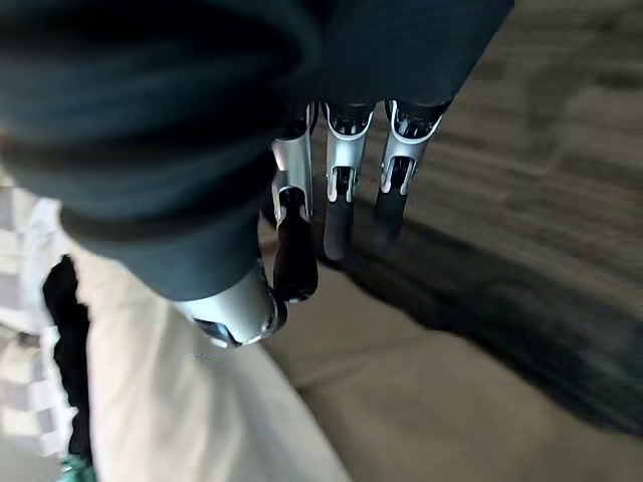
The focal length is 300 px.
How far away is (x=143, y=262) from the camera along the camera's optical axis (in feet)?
0.231

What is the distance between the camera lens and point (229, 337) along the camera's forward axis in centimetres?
10.3

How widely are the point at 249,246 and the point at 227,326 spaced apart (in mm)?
33

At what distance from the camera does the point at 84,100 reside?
0.139ft

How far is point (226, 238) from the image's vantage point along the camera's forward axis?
71mm

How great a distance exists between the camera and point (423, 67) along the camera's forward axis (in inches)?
2.54

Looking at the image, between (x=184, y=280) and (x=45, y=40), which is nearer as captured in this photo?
(x=45, y=40)

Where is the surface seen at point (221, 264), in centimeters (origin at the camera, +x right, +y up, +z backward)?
(-2.3, -0.3, -7.7)

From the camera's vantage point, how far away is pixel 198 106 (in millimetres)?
50

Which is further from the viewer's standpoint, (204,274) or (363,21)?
(204,274)

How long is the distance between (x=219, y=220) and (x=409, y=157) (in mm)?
96

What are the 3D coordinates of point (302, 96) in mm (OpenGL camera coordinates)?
(-2, 34, -67)

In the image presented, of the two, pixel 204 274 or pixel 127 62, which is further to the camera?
pixel 204 274

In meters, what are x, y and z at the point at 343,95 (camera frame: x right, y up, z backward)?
(0.007, 0.036, -0.069)

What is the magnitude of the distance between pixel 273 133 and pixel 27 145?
41 millimetres

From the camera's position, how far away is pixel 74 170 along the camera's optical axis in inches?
1.96

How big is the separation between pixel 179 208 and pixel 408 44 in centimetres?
5.6

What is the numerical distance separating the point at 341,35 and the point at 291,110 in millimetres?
17

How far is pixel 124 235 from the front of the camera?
6.2cm

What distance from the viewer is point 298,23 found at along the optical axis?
0.165 feet

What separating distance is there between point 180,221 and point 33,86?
29 millimetres
